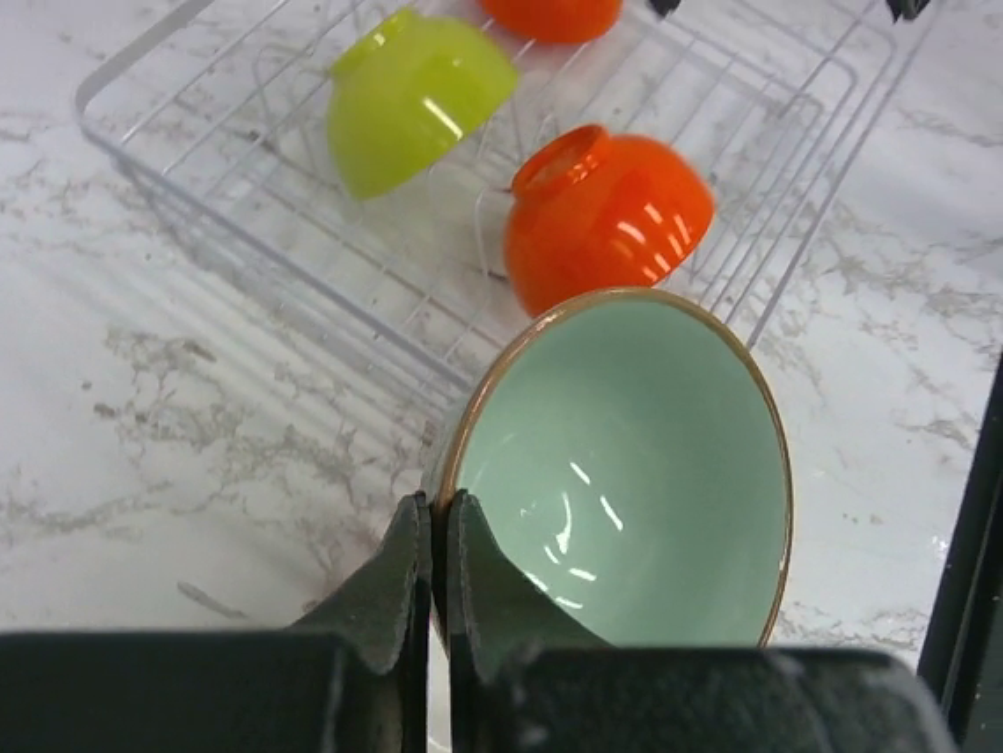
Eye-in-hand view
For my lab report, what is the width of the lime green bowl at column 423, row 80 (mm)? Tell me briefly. Somewhere near 97 mm.
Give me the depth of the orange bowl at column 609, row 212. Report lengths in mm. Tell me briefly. Approximately 316 mm.
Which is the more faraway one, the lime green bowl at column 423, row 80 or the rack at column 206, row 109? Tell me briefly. My answer is the rack.
